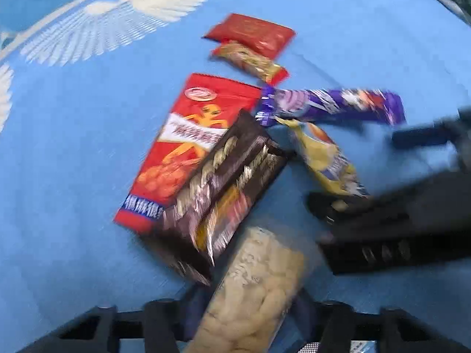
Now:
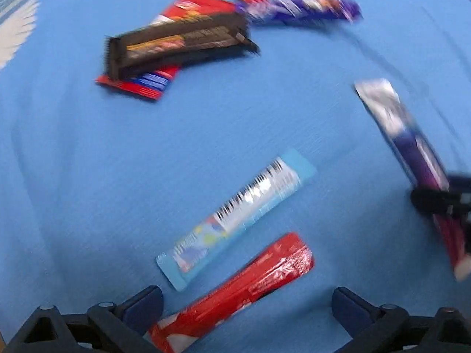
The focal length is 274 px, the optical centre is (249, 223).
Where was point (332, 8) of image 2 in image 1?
[373, 106]
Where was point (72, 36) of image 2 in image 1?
[51, 129]
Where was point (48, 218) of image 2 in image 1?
out of view
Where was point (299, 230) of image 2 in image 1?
out of view
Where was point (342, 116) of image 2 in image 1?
hidden
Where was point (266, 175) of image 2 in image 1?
hidden
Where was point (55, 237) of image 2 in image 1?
out of view
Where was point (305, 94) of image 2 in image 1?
hidden
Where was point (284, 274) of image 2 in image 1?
out of view
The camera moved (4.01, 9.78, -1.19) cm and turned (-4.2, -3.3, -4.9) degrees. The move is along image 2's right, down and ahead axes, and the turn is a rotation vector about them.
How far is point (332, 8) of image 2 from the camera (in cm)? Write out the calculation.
In image 1: (373, 106)
Lens distortion: too large to triangulate
Estimated depth ~ 18.1 cm
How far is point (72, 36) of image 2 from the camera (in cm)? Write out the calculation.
In image 1: (51, 129)
Lens distortion: too large to triangulate
Estimated depth ~ 20.6 cm
